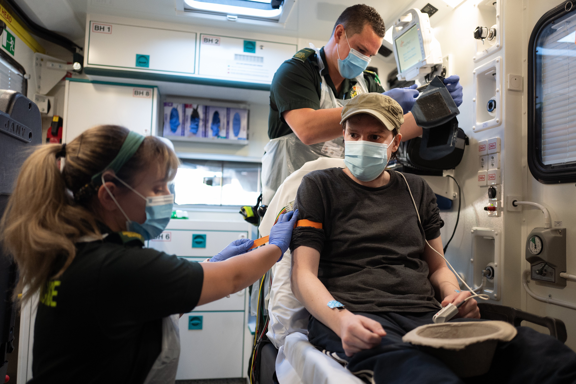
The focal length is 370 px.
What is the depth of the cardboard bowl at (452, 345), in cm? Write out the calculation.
Edge pixels: (402, 337), (517, 333)
True size: about 28.0 cm
Apparent size = sqrt((517 - 402)^2 + (337 - 333)^2) = 115 px
Depth = focal length * true size / apparent size = 370 * 28.0 / 115 = 90.1 cm
